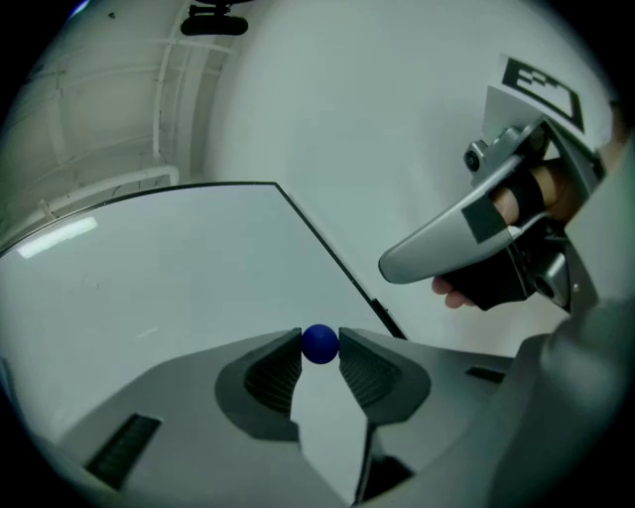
### How far away does the surface at (264, 201) sit from the point where this was shot? Answer in millimetres. No need to be exact. Spell it out.
four hundred fifty-nine millimetres

### Estimate the distance between the camera and the surface at (332, 162). Answer in millimetres. No need to be exact. Spell it out.
four hundred forty-seven millimetres

### Could you estimate how far the surface at (332, 317) is from the camera? Answer in millimetres. No need to be exact. Spell it out.
three hundred forty-three millimetres

### camera to the surface at (206, 275) longer than camera to the surface at (343, 284)?
no

### Calculate the distance from the surface at (332, 317) to the surface at (332, 162). Answer in millimetres. No need to be exact. Spell it out.
four hundred sixty-seven millimetres

